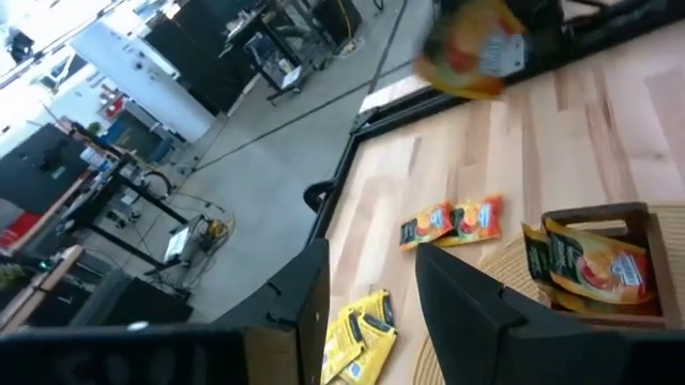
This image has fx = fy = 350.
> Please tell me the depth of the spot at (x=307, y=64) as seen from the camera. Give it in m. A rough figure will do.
~4.0 metres
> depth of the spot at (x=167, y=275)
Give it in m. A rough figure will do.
~2.9 metres
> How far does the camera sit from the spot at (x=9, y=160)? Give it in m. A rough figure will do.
~2.3 metres
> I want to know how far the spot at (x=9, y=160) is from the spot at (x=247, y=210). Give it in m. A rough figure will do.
~1.6 metres
